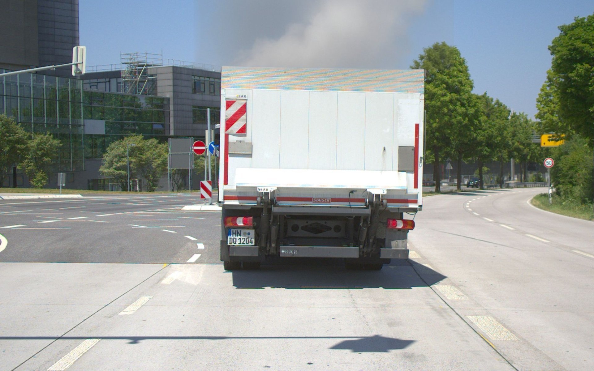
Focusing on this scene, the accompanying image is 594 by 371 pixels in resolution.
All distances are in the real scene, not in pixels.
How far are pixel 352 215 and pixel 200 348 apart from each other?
13.5 ft

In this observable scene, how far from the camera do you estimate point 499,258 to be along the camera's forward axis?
18869 millimetres

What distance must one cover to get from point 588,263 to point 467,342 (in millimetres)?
9472

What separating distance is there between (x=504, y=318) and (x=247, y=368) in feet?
12.7

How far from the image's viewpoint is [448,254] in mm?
19493

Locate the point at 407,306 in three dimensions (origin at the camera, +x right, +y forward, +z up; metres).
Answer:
(1.27, 11.95, -1.39)

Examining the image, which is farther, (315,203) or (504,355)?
(315,203)

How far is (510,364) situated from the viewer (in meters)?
8.43

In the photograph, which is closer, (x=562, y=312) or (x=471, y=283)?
(x=562, y=312)

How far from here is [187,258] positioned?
58.6 feet

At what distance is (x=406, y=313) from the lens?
11302 millimetres

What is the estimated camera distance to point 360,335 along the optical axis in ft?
32.1

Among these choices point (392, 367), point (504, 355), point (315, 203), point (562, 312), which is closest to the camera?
point (392, 367)

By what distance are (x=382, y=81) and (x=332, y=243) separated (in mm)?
2130

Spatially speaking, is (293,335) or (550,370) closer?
(550,370)

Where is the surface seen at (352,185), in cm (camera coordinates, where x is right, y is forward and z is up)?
(69, 1266, -5)

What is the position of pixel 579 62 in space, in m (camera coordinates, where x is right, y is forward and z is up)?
(14.41, 53.64, 5.99)

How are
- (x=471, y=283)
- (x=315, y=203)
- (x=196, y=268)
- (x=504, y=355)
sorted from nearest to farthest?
1. (x=504, y=355)
2. (x=315, y=203)
3. (x=471, y=283)
4. (x=196, y=268)

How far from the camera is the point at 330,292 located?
13.2 m

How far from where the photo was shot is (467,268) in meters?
16.7

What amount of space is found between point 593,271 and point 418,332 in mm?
7600

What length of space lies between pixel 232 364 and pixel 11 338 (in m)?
2.31

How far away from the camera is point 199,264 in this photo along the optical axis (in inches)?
657
